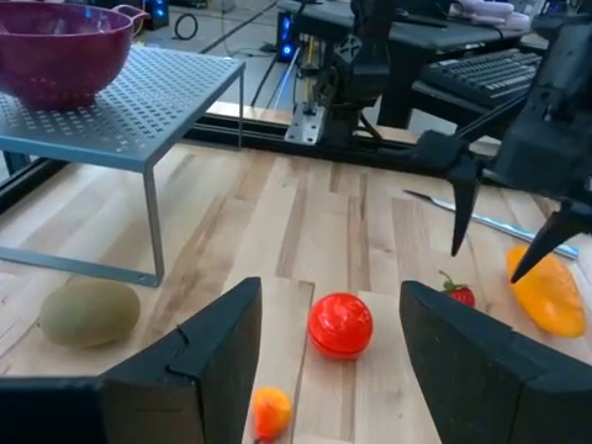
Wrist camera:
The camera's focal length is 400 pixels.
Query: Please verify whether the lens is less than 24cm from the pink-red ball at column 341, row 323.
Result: No.
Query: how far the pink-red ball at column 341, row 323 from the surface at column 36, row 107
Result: 32.4cm.
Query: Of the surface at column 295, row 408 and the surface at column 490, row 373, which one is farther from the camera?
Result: The surface at column 295, row 408.
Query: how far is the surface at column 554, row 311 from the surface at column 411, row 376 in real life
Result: 15.1cm.
